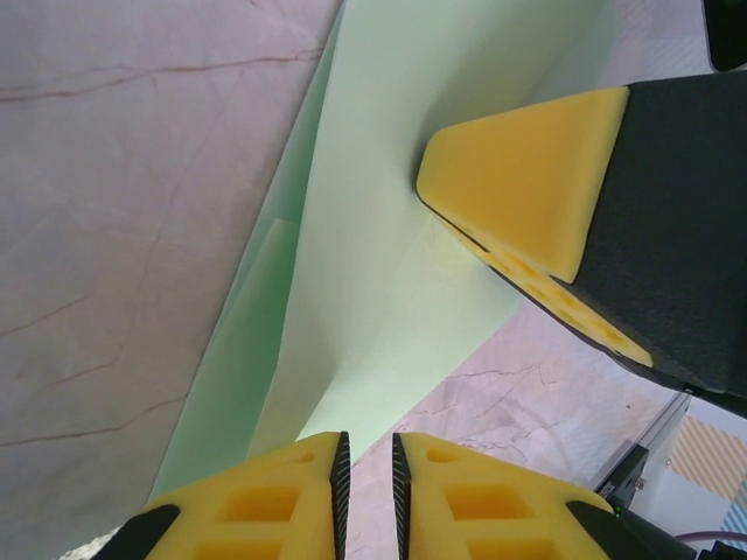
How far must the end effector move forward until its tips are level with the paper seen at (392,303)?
3.1cm

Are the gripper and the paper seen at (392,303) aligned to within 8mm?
no

